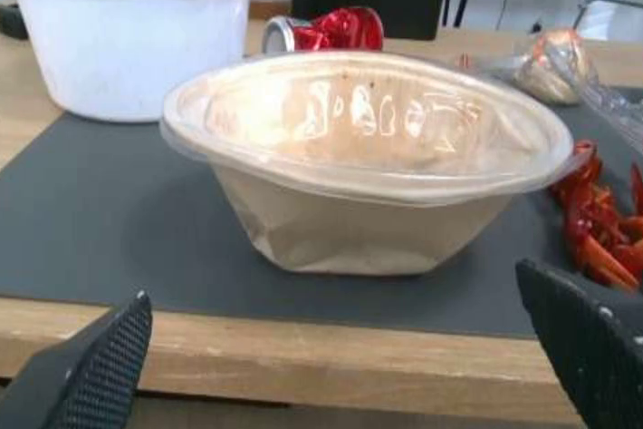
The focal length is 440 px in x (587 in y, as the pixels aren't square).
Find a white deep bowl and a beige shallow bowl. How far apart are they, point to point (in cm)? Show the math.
White deep bowl: pixel (127, 17), depth ≈ 33.5 cm
Beige shallow bowl: pixel (444, 144), depth ≈ 27.7 cm
Gap in the image plane ≈ 23.7 cm
Depth gap = 33.5 − 27.7 = 5.8 cm
Total distance = √(gap in the image plane² + depth gap²) = √(23.7² + 5.8²) = 24.4 cm
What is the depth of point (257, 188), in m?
0.202
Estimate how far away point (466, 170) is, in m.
0.255
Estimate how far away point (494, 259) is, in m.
0.270
